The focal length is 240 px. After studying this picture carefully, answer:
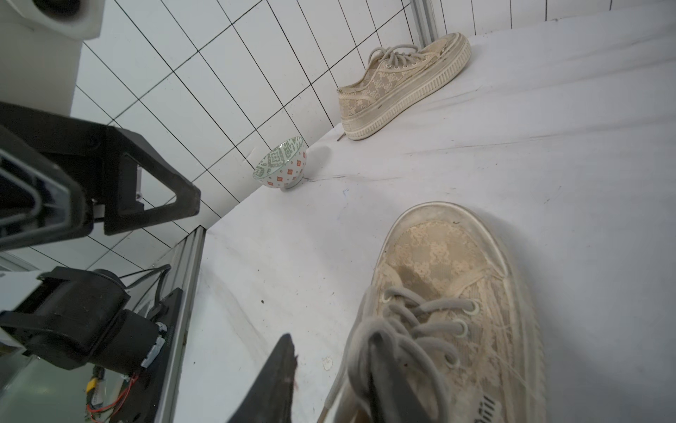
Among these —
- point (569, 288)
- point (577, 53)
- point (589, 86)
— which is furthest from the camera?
point (577, 53)

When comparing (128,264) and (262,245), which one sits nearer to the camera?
(262,245)

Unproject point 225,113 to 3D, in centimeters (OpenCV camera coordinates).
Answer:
(-22.3, -19.8, 51.5)

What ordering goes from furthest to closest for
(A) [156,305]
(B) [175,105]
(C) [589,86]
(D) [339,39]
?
(D) [339,39] → (B) [175,105] → (A) [156,305] → (C) [589,86]

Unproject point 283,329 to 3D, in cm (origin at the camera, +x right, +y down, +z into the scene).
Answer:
(-4.7, 11.4, 24.7)

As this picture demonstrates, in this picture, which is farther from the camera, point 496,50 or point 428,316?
point 496,50

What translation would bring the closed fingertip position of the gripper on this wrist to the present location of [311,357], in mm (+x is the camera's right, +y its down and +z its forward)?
(-16, 71, 115)

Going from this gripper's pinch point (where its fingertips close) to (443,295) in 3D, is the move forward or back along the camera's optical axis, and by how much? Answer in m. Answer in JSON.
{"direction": "forward", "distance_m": 0.058}

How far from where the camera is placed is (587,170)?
7.53 inches

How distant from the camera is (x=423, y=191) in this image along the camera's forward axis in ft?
0.881

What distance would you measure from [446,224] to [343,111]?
317mm

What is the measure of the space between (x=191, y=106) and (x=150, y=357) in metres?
0.422

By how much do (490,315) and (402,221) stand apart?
0.084m

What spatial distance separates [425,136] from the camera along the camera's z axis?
343 mm

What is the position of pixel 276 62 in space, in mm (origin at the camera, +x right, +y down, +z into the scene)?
(-113, -300, 511)

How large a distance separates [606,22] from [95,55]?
76.8 centimetres

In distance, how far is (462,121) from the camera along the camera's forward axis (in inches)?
12.68

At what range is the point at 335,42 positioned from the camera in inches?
21.11

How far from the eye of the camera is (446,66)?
15.65 inches

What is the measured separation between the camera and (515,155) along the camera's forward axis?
0.238 metres

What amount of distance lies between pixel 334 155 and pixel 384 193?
186mm

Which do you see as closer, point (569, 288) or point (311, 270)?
point (569, 288)

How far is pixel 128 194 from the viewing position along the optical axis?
0.156 meters

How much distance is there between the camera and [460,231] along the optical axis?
0.543ft

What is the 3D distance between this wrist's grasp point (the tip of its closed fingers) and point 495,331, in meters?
0.090

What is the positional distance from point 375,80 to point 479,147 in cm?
21.4

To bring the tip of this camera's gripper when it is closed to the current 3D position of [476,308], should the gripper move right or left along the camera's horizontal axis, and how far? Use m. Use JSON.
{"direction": "right", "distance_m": 0.083}
